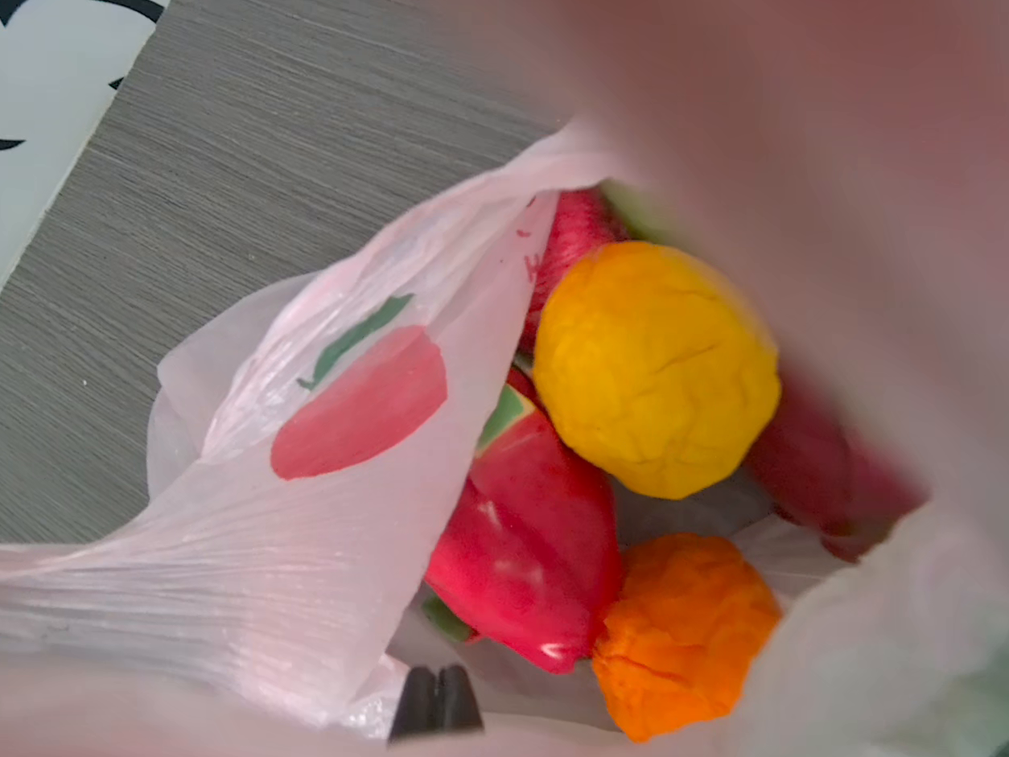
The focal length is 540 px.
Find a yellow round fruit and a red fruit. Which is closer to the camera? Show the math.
Yellow round fruit: pixel (656, 353), depth ≈ 14.0 cm
Red fruit: pixel (528, 561), depth ≈ 16.1 cm
Depths: 14.0 < 16.1
Answer: yellow round fruit
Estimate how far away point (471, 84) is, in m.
0.30
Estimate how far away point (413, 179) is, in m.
0.30
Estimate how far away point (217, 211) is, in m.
0.32
